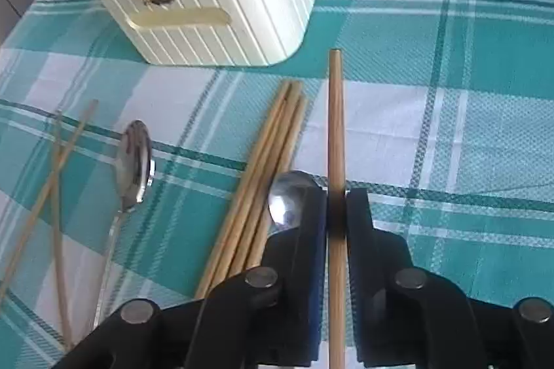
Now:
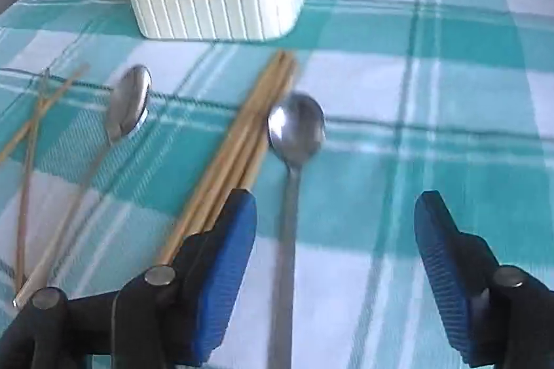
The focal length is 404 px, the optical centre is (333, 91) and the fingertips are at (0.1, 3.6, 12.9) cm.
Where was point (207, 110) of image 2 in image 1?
[212, 168]
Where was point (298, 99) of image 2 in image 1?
[297, 179]
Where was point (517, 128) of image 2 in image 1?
[546, 192]
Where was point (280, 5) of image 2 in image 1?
[278, 27]
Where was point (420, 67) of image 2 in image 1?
[444, 104]
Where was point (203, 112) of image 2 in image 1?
[208, 171]
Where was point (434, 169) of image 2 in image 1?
[444, 251]
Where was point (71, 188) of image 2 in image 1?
[96, 258]
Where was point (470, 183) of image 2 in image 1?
[481, 268]
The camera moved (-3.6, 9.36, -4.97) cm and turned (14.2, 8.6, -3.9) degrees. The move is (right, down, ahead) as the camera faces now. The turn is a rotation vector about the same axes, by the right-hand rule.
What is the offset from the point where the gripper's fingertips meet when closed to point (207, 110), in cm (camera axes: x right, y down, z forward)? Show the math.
In image 1: (212, 168)
Lens distortion: small
Corrected for the turn = (212, 168) rotated by (-14.2, -8.6, 3.9) degrees = (119, 276)
Parallax in y = 276 − 110 = 166 px
Pixels from centre = 276 − 91 = 185 px
Depth = (focal length × move down − pixels from centre × move ahead) / parallax = (404 × 9.36 − 185 × (-4.97)) / 166 = (3781.44 − (-919.45)) / 166 = 4700.89 / 166 = 28.3 cm
Right of the camera ≈ -9.1 cm
Down from the camera ≈ 1.4 cm
Offset = (right, down, depth) − fingertips = (-9.1, 1.4, 28.3) − (0.1, 3.6, 12.9) = (-9.2, -2.2, 15.4) cm
Between the fingers? no
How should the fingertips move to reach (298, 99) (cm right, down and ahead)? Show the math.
In image 1: (297, 179)
Lens distortion: small
Corrected for the turn = (297, 179) rotated by (-14.2, -8.6, 3.9) degrees = (218, 291)
Parallax in y = 291 − 99 = 192 px
Pixels from centre = 291 − 91 = 200 px
Depth = (focal length × move down − pixels from centre × move ahead) / parallax = (404 × 9.36 − 200 × (-4.97)) / 192 = (3781.44 − (-994)) / 192 = 4775.44 / 192 = 24.9 cm
Right of the camera = (x − centre x) × depth / focal length = (298 − 333) × 24.9 / 404 = -2.2 cm
Down from the camera = (y − centre y) × depth / focal length = (99 − 91) × 24.9 / 404 = 0.5 cm
Offset = (right, down, depth) − fingertips = (-2.2, 0.5, 24.9) − (0.1, 3.6, 12.9) = (-2.3, -3.1, 12.0) cm
Between the fingers? no
